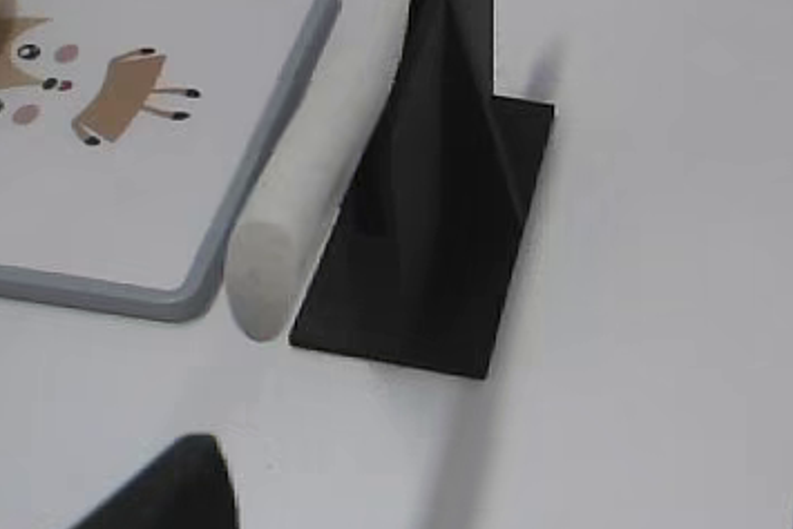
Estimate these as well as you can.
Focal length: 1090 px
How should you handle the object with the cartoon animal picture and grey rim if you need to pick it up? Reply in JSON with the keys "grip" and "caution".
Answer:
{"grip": "grasp it firmly by its grey rim", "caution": "avoid scraping the picture or knocking the objects beside it"}
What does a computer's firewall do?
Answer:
A firewall monitors network traffic and blocks or allows it according to set security rules.
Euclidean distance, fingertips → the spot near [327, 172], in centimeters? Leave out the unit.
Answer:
18.1
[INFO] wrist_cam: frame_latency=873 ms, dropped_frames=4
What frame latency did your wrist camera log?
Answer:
My wrist camera logged a frame latency of 873 ms.
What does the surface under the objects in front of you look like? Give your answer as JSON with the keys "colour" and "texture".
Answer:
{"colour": "white or pale grey", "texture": "smooth and plain"}
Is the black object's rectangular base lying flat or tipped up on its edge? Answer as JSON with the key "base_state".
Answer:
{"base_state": "lying flat"}
